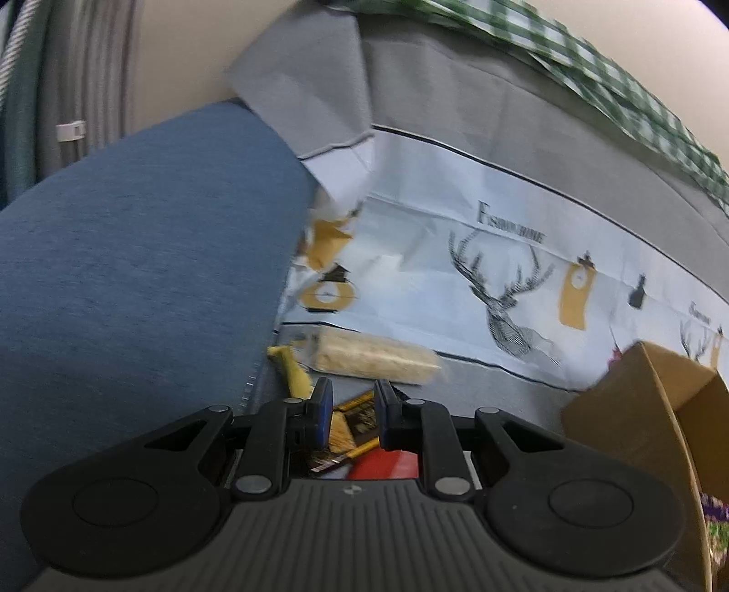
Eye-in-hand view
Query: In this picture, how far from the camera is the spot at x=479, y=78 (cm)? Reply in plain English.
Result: About 34.7 centimeters from the camera.
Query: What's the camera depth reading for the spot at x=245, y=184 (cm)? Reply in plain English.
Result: Close to 21.3 centimeters.
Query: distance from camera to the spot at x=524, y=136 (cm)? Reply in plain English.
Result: Roughly 38.4 centimeters.
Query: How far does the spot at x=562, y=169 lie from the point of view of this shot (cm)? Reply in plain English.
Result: Depth: 40.1 centimeters.
